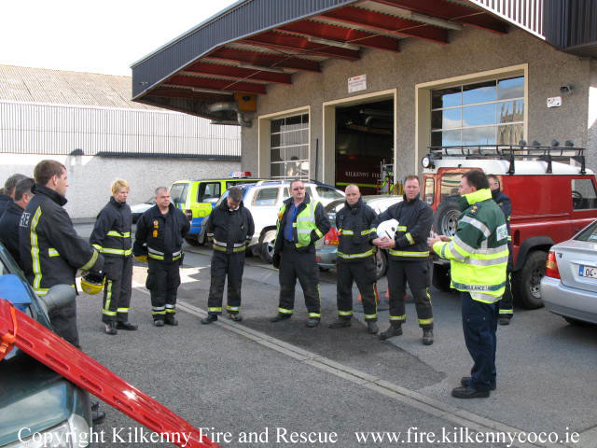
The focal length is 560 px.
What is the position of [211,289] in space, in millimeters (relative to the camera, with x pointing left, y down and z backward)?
(1185, 893, -7664)

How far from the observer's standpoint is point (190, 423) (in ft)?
14.2

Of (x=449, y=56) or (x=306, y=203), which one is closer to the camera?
(x=306, y=203)

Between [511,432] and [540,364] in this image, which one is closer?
[511,432]

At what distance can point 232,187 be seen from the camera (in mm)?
8008

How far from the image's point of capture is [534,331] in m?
6.97

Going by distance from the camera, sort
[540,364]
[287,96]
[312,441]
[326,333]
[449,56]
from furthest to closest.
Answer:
[287,96] → [449,56] → [326,333] → [540,364] → [312,441]

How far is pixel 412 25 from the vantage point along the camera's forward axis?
12.9 meters

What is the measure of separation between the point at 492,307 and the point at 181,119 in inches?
1199

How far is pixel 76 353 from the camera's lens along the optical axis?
288 centimetres

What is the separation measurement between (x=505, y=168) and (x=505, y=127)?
5487 millimetres

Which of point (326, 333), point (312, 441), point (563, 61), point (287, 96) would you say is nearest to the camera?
point (312, 441)

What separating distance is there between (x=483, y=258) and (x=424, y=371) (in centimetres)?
145

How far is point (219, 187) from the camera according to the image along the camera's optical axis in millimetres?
15523

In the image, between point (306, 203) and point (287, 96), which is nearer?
point (306, 203)

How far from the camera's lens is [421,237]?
652 centimetres

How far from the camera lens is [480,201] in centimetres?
487

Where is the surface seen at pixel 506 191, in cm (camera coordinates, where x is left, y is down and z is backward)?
(-285, -44, -774)

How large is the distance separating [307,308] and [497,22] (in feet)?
26.7

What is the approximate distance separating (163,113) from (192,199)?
19.7 metres

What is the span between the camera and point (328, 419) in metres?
4.39

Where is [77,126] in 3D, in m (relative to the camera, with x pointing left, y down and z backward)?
(11.88, -5.25, -30.39)

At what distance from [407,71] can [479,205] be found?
1049 centimetres
